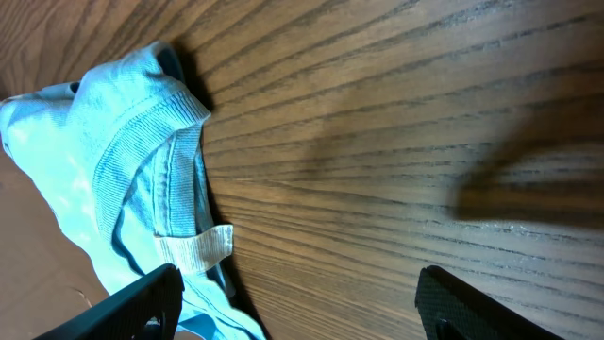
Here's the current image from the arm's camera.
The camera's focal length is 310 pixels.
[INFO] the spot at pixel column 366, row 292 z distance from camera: 5.9 inches
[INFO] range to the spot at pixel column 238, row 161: 6.2 inches
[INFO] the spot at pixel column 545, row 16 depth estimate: 2.7 inches
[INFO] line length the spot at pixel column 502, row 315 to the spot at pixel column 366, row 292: 3.6 inches
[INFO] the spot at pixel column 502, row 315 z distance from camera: 2.4 inches
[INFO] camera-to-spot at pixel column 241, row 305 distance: 9.5 inches
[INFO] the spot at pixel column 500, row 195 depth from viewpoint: 3.6 inches
